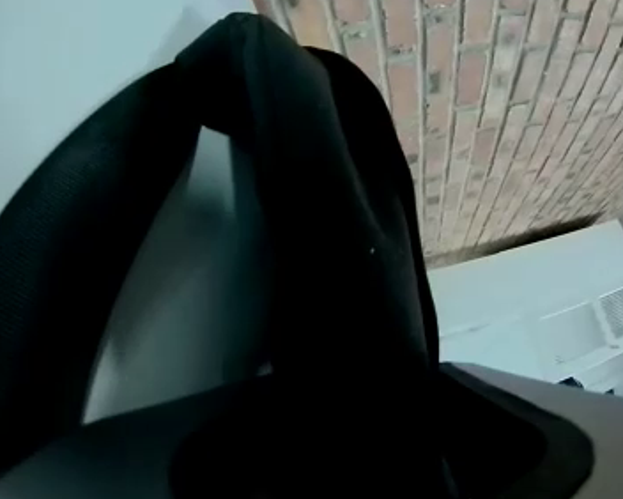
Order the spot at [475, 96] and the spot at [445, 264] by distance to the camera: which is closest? spot at [475, 96]
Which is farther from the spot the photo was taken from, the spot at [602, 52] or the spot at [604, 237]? spot at [604, 237]
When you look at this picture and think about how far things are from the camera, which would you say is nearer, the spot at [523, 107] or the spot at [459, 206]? spot at [523, 107]
